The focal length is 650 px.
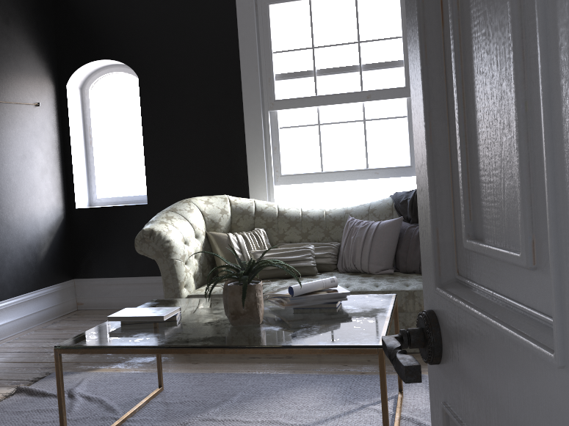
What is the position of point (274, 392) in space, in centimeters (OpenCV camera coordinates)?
(-6, 104, 379)

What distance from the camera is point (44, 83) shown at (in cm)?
653

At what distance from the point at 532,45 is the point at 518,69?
1.1 inches

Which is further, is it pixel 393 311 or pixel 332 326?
pixel 393 311

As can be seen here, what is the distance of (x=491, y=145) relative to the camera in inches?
29.1

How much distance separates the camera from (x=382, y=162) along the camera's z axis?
610 cm

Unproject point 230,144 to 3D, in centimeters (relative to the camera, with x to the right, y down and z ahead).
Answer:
(-53, -68, 643)

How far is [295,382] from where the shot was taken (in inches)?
156

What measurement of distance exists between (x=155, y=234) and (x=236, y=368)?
3.99 feet

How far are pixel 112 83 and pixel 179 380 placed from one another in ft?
13.1

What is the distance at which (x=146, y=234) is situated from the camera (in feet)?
16.0

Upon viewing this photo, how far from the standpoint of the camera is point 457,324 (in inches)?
33.3

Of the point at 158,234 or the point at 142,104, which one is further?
the point at 142,104

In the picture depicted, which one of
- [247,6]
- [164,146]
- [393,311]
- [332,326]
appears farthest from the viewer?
[164,146]

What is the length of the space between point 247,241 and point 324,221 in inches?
27.4

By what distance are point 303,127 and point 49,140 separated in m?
2.62

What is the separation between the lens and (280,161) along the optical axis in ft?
20.6

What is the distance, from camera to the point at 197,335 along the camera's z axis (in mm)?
2905

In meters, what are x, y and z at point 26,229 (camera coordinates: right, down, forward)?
(-2.46, 0.16, 6.11)

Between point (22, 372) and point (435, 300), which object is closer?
point (435, 300)

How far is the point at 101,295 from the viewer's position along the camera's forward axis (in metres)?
6.82

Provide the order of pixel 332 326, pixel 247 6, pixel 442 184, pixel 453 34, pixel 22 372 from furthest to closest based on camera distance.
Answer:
pixel 247 6 > pixel 22 372 > pixel 332 326 > pixel 442 184 > pixel 453 34

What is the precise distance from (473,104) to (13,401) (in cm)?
384
